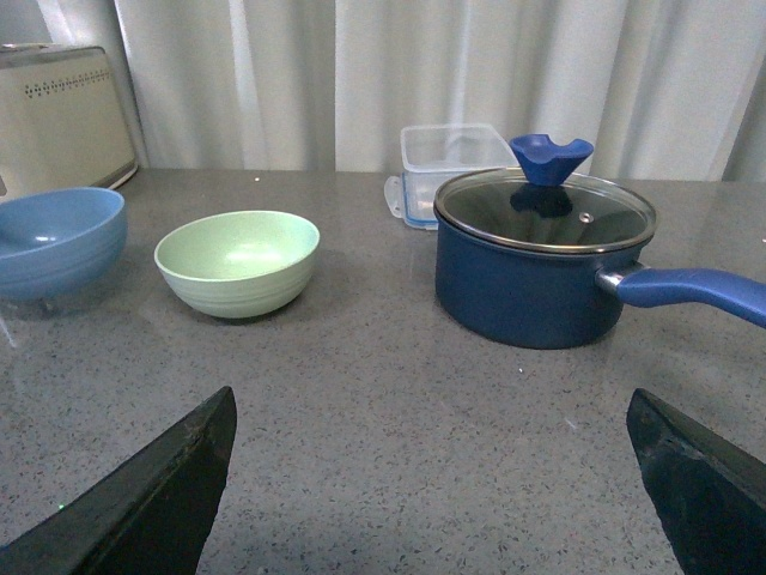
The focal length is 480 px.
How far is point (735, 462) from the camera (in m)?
0.075
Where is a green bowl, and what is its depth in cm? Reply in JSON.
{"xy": [237, 262], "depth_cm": 45.3}
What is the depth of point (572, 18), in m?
0.625
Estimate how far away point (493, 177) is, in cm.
42.4
